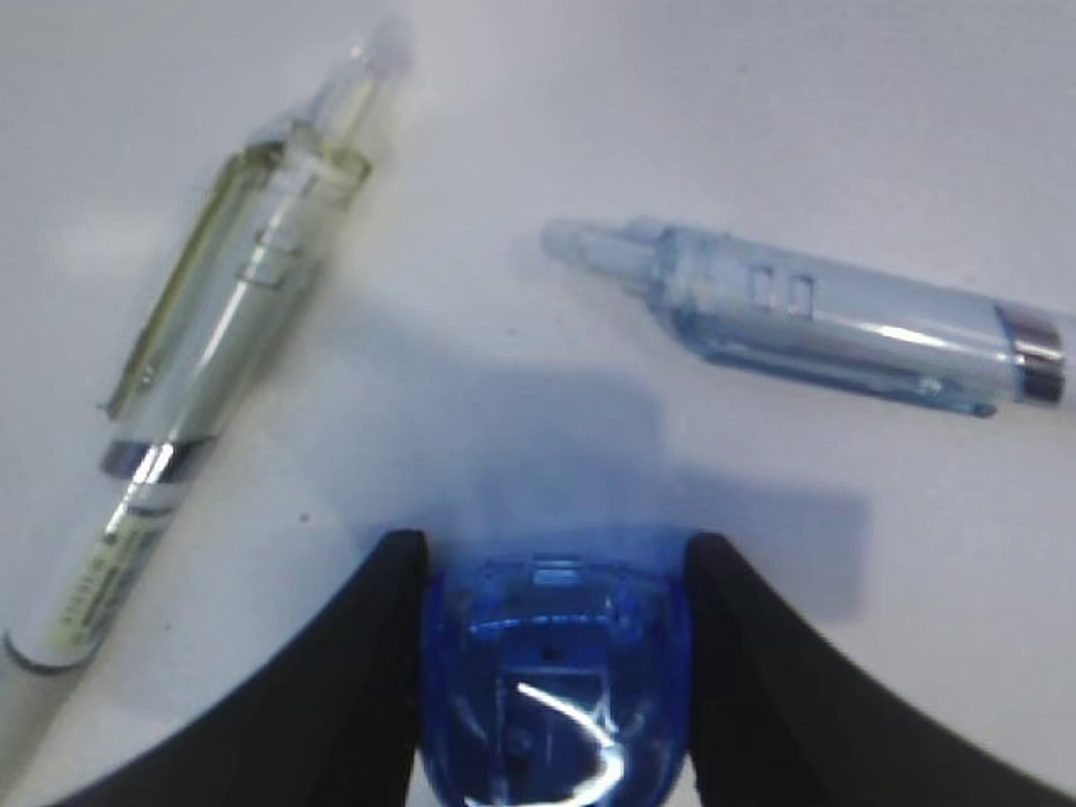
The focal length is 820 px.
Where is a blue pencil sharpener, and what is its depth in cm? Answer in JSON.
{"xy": [555, 673], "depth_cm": 9.9}
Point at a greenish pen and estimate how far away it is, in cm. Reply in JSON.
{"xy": [221, 320], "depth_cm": 10.3}
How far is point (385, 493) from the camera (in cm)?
11.8
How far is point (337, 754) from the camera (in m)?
0.07
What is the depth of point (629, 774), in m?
0.10
